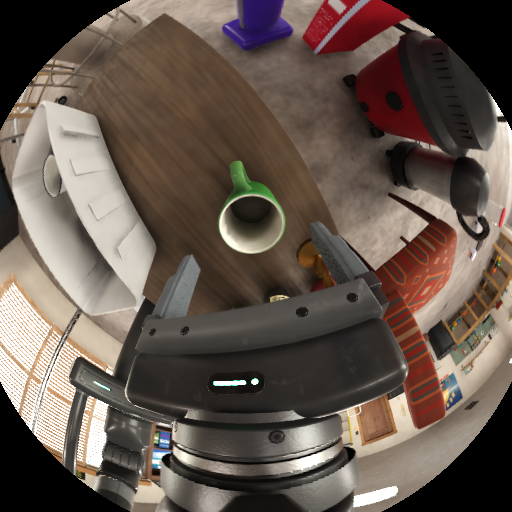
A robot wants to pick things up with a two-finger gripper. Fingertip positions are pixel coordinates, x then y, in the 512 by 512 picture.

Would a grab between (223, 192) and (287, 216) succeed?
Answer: Yes

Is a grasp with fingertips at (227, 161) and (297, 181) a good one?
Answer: No

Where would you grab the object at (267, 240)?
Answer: [[220, 200], [286, 215]]

